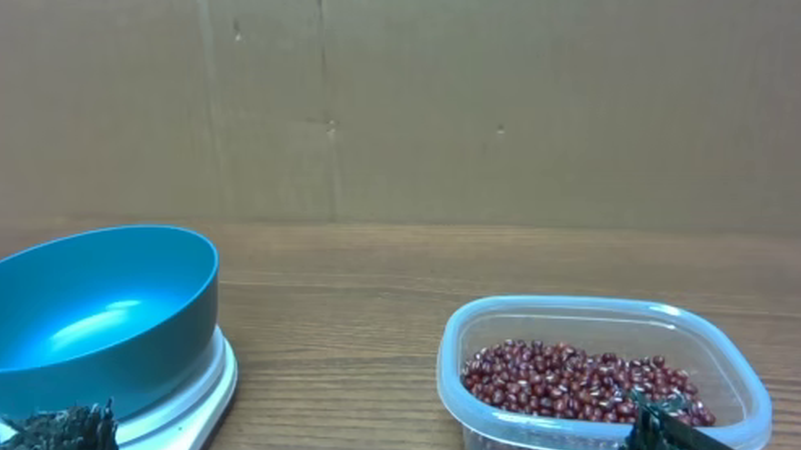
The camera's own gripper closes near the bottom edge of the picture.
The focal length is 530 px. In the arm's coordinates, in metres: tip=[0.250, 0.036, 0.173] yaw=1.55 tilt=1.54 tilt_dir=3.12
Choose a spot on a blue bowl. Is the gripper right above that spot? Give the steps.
Blue bowl: pixel (73, 327)
Going straight down, the gripper lands: below the image
Gap right in the image: about -0.227 m
Gap up in the image: about 0.245 m
Image right, in the arm's axes = (cos(yaw), sin(yaw)) = (cos(1.55), sin(1.55)) = (0.021, 1.000)
Image up, in the arm's axes = (-sin(yaw), cos(yaw)) = (-1.000, 0.021)
Move = gap right * image right + gap up * image up = -0.227 * (0.021, 1.000) + 0.245 * (-1.000, 0.021) = (-0.250, -0.222) m
Goal = tip + move = (0.250, 0.036) + (-0.250, -0.222) = (0.000, -0.186) m
Length of the move = sqrt((-0.250)^2 + (-0.222)^2) = 0.334 m
Lined up (within 0.02 m)? 0.334 >= 0.02, so no
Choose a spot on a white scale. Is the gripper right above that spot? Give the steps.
White scale: pixel (160, 437)
Going straight down, the gripper lands: below the image
Gap right in the image: about -0.136 m
Gap up in the image: about 0.160 m
Image right, in the arm's axes = (cos(yaw), sin(yaw)) = (cos(1.55), sin(1.55)) = (0.021, 1.000)
Image up, in the arm's axes = (-sin(yaw), cos(yaw)) = (-1.000, 0.021)
Move = gap right * image right + gap up * image up = -0.136 * (0.021, 1.000) + 0.160 * (-1.000, 0.021) = (-0.163, -0.133) m
Goal = tip + move = (0.250, 0.036) + (-0.163, -0.133) = (0.087, -0.097) m
Length of the move = sqrt((-0.163)^2 + (-0.133)^2) = 0.210 m
Lined up (within 0.02 m)? 0.210 >= 0.02, so no
